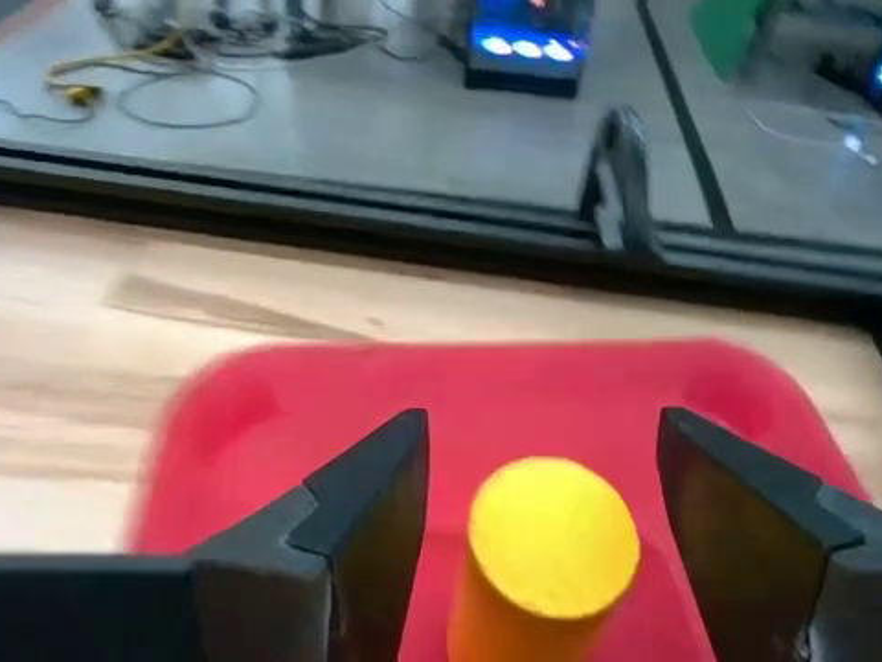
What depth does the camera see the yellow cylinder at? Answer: 9.6 centimetres
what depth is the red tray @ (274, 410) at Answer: 18.4 centimetres
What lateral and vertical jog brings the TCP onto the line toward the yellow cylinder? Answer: 0.0 centimetres right, then 1.3 centimetres down
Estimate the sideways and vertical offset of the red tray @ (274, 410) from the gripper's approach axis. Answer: 7.6 centimetres left, then 3.2 centimetres down
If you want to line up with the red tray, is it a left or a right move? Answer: Left
